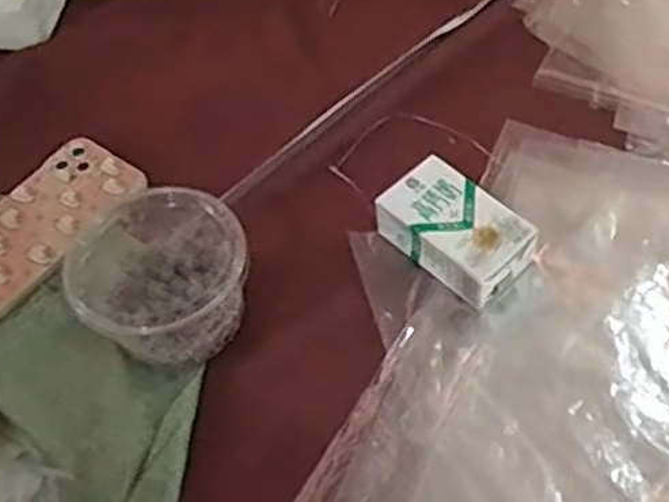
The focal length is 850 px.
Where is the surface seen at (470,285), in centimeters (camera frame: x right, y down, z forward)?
(9.6, 2.4, 59.2)

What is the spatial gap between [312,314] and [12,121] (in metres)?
0.322

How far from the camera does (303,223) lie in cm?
68.1

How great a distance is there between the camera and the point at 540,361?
0.567 meters

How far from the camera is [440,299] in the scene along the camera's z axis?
0.624 metres

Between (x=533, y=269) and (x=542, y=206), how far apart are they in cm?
5.5

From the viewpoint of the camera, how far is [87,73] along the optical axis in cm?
78.5

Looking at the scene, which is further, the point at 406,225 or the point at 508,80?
the point at 508,80

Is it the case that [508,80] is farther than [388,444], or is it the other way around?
[508,80]

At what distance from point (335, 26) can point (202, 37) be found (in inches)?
4.84

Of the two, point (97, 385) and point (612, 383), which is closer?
point (612, 383)

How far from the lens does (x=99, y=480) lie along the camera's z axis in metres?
0.560

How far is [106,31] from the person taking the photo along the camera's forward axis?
2.658 ft

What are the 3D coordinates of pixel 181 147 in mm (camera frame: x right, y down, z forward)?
(-133, -92, 781)

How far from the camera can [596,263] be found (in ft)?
2.019

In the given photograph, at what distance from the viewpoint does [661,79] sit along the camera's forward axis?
0.662m

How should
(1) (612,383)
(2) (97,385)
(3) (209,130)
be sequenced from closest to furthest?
(1) (612,383) < (2) (97,385) < (3) (209,130)

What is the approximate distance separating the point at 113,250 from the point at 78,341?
0.070 m

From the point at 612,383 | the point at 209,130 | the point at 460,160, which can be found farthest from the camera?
the point at 209,130

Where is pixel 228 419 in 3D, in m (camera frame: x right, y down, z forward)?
(-0.068, 0.111, 0.575)

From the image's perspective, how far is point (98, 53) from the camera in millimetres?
799

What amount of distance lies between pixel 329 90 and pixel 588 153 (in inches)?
9.92

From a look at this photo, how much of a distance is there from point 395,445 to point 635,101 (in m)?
0.348
